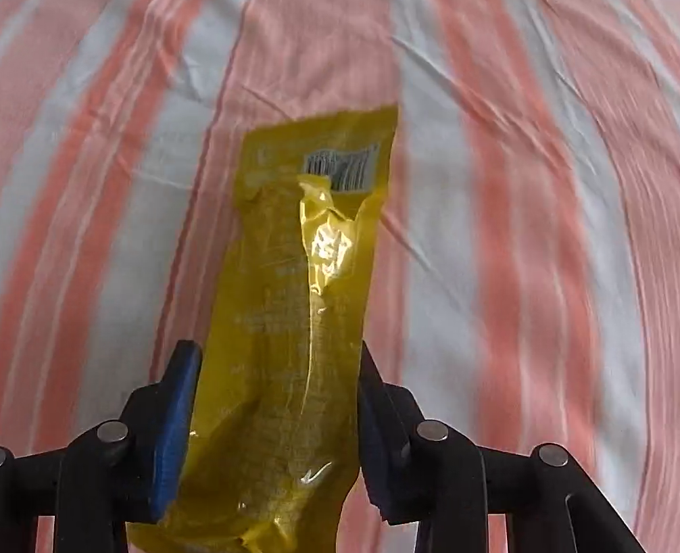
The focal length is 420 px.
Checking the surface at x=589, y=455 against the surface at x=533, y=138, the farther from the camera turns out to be the surface at x=533, y=138.
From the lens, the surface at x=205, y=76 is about 21.1cm away.
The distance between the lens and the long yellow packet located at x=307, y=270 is 9.8cm.
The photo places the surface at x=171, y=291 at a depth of 16.7cm.
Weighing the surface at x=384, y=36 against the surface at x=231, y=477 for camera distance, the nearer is the surface at x=231, y=477.
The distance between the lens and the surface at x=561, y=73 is 22.0cm.
